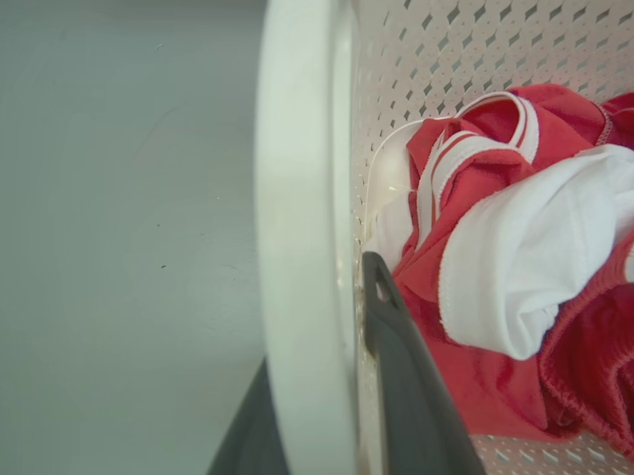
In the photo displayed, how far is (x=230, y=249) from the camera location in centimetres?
21.6

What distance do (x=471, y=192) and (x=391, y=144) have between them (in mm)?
67

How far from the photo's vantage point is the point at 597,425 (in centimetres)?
11.7

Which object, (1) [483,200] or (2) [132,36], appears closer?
(1) [483,200]

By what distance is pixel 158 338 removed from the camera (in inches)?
8.19

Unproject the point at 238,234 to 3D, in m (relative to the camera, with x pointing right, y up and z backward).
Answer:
(-0.051, 0.002, -0.217)

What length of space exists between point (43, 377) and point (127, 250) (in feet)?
0.312

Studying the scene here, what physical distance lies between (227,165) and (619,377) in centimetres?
24.4

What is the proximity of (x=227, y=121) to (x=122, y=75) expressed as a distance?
0.270ft

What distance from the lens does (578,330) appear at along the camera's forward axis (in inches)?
4.97

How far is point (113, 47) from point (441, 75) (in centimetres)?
22.8

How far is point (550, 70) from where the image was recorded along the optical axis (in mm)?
169

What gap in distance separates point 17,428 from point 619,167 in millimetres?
361

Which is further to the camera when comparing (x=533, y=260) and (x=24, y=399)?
(x=24, y=399)

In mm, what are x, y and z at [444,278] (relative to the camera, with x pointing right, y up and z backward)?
(49, -16, -120)

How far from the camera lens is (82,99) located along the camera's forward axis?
233mm

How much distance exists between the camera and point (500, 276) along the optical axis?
11.0 centimetres

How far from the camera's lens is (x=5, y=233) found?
219 millimetres

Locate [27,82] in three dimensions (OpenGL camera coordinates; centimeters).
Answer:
(-20.4, 10.9, -23.5)

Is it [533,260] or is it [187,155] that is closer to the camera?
[533,260]

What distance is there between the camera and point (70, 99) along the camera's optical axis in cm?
23.3
